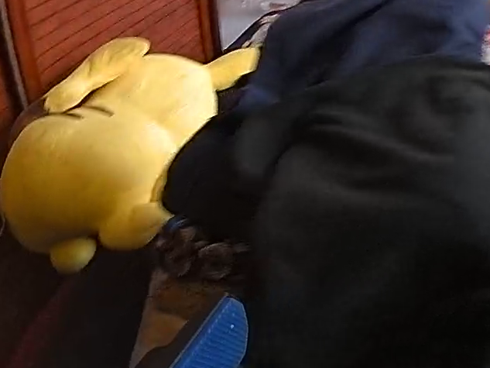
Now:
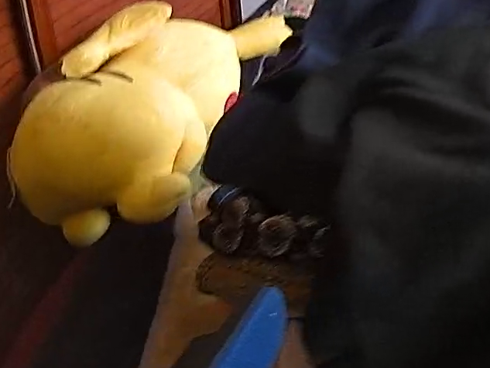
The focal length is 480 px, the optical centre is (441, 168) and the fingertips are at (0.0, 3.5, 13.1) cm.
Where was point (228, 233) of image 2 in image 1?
[179, 259]
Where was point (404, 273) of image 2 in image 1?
[315, 294]
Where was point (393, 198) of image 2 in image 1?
[305, 227]
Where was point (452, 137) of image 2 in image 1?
[366, 170]
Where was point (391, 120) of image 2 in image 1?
[315, 155]
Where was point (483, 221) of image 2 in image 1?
[387, 246]
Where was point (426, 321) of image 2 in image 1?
[338, 336]
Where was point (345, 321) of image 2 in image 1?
[265, 335]
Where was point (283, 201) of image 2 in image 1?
[228, 230]
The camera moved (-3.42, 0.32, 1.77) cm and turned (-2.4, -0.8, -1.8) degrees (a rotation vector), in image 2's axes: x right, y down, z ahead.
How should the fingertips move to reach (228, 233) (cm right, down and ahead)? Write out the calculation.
Same point in image 1: (179, 259)
Lens distortion: too large to triangulate
Depth by eye ~ 18.2 cm
Right of the camera ~ -8.8 cm
Down from the camera ~ 2.7 cm
From the fingertips = (right, down, depth) - fingertips = (-8.8, 2.7, 18.2) - (0.0, 3.5, 13.1) = (-8.8, -0.8, 5.1) cm
If I closed now, would that point be between the fingertips? no
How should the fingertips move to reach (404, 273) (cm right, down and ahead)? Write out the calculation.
Same point in image 1: (315, 294)
Lens distortion: too large to triangulate
Depth by eye ~ 15.7 cm
Right of the camera = (x - centre x) * depth / focal length = (404 - 441) * 15.7 / 480 = -1.2 cm
Down from the camera = (y - centre y) * depth / focal length = (273 - 168) * 15.7 / 480 = 3.4 cm
From the fingertips = (right, down, depth) - fingertips = (-1.2, 3.4, 15.7) - (0.0, 3.5, 13.1) = (-1.2, -0.1, 2.6) cm
If I closed now, would that point be between the fingertips? no
